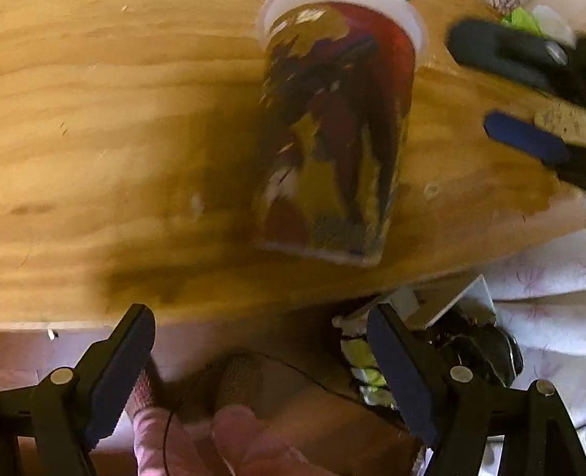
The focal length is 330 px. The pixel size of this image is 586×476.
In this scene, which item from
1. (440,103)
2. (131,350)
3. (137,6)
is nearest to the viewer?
(131,350)

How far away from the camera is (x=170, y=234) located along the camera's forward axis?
0.464 ft

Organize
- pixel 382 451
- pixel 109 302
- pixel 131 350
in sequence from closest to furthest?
pixel 131 350 < pixel 109 302 < pixel 382 451

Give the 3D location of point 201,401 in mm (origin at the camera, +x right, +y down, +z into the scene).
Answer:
(-237, 448, 783)

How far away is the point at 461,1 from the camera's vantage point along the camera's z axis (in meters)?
0.34

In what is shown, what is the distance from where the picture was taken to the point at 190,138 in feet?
0.50

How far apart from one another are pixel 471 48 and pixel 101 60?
181 millimetres

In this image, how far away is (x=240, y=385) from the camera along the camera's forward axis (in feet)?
2.70

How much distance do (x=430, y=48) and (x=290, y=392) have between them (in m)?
0.91

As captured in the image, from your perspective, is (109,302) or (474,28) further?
(109,302)

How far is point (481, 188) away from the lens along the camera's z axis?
0.23 meters

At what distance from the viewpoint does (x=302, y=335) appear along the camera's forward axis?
0.92 metres

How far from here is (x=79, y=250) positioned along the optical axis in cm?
12.4

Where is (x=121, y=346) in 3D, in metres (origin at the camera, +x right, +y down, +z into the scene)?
(-0.050, 0.033, 0.083)

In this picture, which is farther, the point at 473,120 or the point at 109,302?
the point at 473,120

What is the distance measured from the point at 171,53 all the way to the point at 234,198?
9.7cm

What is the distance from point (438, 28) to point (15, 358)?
3.649 ft

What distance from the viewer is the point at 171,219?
0.14 m

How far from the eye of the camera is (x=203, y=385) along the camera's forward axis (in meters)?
0.79

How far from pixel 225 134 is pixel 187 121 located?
2.1 cm

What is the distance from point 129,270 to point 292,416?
36.32 inches

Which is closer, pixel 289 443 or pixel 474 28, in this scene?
pixel 474 28

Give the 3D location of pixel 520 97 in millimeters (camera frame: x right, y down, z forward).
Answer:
(312, -180, 327)
